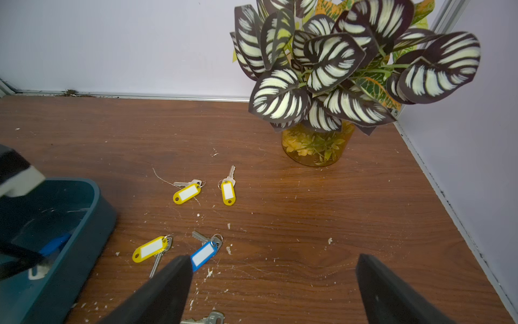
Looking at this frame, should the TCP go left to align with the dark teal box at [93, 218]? yes
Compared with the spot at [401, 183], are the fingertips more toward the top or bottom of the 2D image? bottom
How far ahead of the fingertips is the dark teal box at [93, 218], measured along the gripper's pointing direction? 13.1 centimeters
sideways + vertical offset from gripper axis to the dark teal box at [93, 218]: 25.2 centimeters left, then 9.1 centimeters down
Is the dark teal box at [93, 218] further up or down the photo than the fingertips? up
